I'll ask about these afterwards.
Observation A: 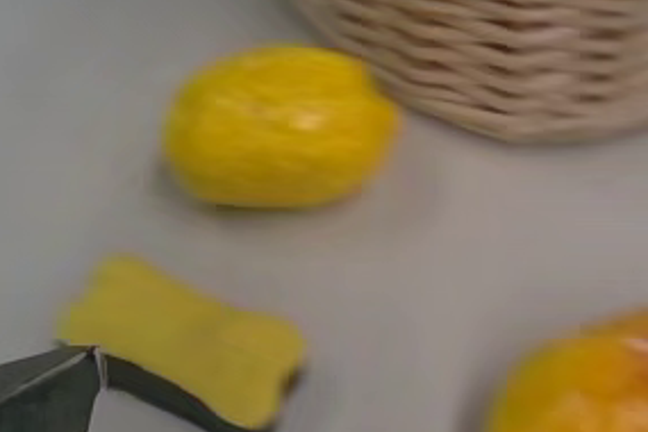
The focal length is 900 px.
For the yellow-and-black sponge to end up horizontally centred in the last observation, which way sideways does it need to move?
Right

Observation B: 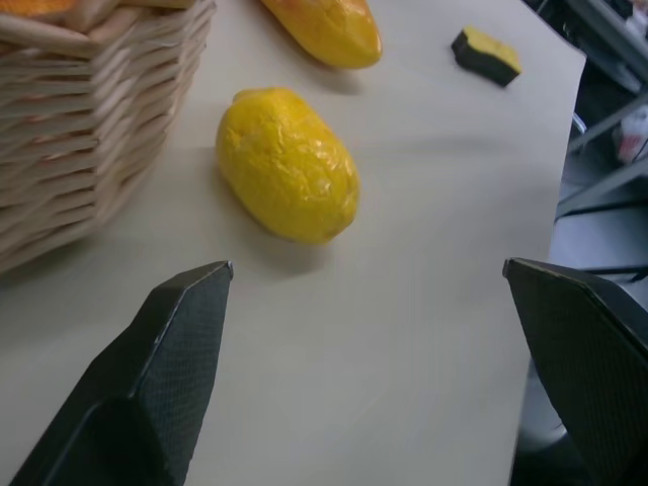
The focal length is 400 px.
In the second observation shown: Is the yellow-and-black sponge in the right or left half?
Right

